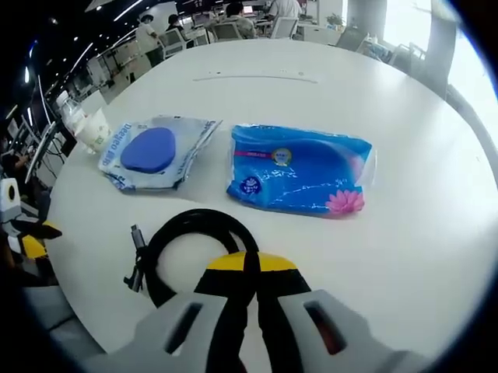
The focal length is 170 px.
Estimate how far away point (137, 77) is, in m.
2.855
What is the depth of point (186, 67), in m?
0.429
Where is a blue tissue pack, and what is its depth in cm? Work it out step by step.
Location: (299, 169)
Endpoints: (295, 213), (305, 130)
Span in the image = √((305 - 295)² + (213 - 130)²) = 84 px
Real span ≈ 7.6 cm
Distance from the camera = focal length · real span / span in the image = 170 · 7.6 / 84 = 15.4 cm
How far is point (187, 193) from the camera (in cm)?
16.6
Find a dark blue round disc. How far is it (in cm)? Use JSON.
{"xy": [149, 151], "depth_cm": 18.8}
